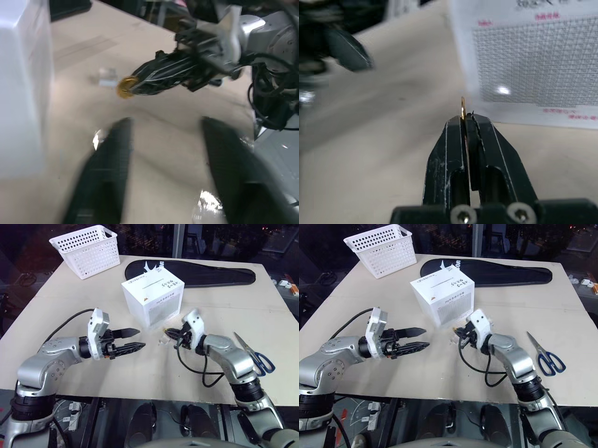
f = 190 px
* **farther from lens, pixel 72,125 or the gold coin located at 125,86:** pixel 72,125
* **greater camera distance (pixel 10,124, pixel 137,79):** pixel 137,79
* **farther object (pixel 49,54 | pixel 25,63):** pixel 49,54
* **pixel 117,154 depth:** 3.0 inches
